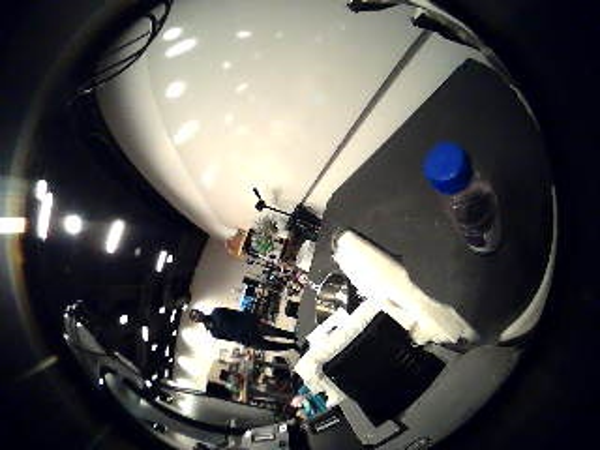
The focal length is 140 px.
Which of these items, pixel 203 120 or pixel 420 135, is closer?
pixel 420 135

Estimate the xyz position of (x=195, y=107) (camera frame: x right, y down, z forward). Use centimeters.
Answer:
(-66.1, -73.0, 63.5)

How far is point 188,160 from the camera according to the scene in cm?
120.5

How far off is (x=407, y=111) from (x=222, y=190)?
180.1cm

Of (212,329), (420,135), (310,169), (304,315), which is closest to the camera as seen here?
(420,135)

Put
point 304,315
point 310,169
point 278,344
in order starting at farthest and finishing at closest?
point 278,344
point 310,169
point 304,315

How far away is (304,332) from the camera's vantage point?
0.569 m

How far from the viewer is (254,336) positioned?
1.481m

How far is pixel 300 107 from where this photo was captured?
55.5 cm

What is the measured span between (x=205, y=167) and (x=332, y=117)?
1296mm

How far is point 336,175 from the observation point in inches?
34.28

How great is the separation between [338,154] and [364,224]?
1.439 ft

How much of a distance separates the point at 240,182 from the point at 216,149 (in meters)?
0.410

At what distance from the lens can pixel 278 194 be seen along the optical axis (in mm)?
1287

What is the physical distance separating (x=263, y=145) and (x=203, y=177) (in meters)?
1.062

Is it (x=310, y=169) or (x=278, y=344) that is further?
(x=278, y=344)

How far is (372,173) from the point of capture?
0.587m

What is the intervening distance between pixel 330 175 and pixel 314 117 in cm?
38.7

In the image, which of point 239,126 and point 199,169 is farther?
point 199,169

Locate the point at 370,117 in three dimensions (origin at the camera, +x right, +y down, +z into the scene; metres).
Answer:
(0.301, -0.443, 0.490)

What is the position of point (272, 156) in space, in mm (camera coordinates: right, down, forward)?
(-174, -428, 898)

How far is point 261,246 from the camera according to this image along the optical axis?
5.311 ft

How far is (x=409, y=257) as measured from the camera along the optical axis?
274mm
